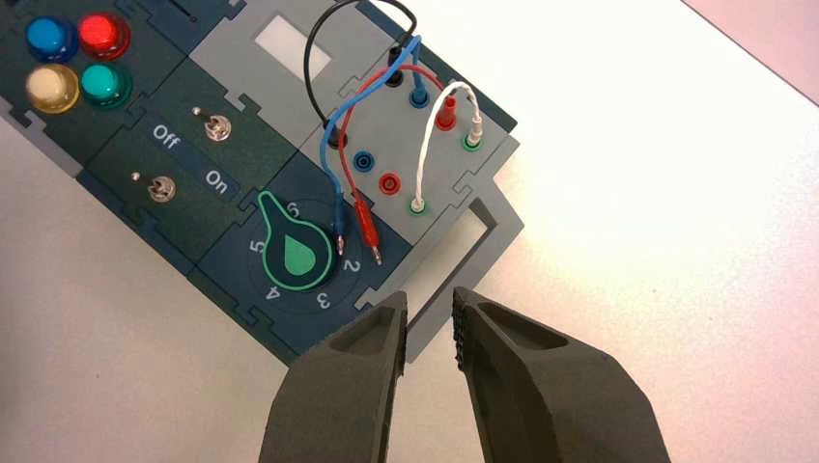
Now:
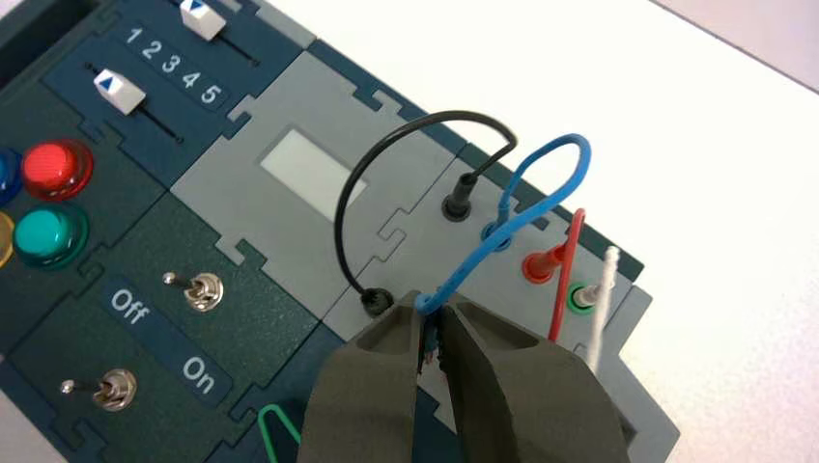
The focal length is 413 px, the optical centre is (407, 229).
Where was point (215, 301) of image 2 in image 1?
[226, 135]
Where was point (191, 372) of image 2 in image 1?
[212, 180]
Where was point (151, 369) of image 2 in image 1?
[184, 177]
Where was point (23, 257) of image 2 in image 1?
[87, 98]
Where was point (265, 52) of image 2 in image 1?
out of view
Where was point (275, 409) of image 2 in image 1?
[269, 194]
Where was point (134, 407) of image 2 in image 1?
[174, 200]
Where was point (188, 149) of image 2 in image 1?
[200, 26]
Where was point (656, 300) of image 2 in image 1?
[523, 144]
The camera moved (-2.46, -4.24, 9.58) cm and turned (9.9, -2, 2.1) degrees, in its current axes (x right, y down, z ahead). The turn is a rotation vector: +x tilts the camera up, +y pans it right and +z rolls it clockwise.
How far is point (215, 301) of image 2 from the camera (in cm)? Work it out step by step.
Same point in image 1: (226, 135)
Lens distortion: small
With the camera's turn undone = (226, 135) rotated by (-9.9, 2, -2.1) degrees = (245, 215)
Parallax in y = 215 - 301 = -86 px
Pixels from centre = 215 - 229 = -14 px
Depth = (focal length × move down - pixels from centre × move ahead) / parallax = (413 × (-4.24) - (-14) × 9.58) / (-86) = (-1751.12 - (-134.12)) / (-86) = -1617 / (-86) = 18.8 cm
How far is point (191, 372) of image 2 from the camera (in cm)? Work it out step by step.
Same point in image 1: (212, 180)
Lens distortion: small
With the camera's turn undone = (212, 180) rotated by (-9.9, 2, -2.1) degrees = (230, 259)
Parallax in y = 259 - 372 = -113 px
Pixels from centre = 259 - 229 = 30 px
Depth = (focal length × move down - pixels from centre × move ahead) / parallax = (413 × (-4.24) - 30 × 9.58) / (-113) = (-1751.12 - 287.4) / (-113) = -2038.52 / (-113) = 18.0 cm
